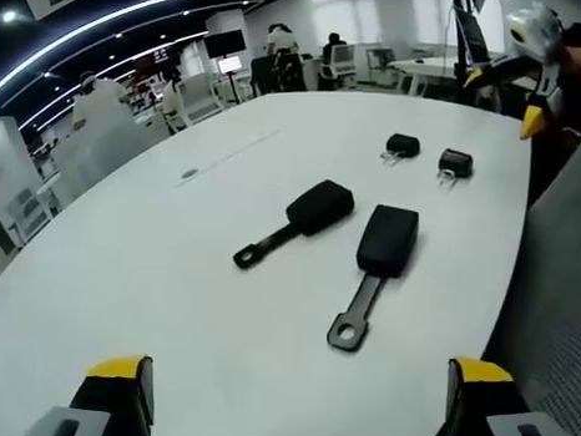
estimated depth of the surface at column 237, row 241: 333 millimetres
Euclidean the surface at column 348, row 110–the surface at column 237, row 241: 516 millimetres
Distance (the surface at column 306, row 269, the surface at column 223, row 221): 165 millimetres
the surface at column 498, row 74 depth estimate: 249 millimetres
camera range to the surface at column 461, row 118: 500 millimetres
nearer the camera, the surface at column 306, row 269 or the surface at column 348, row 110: The surface at column 306, row 269
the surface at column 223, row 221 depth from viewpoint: 378 millimetres
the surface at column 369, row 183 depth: 365 millimetres
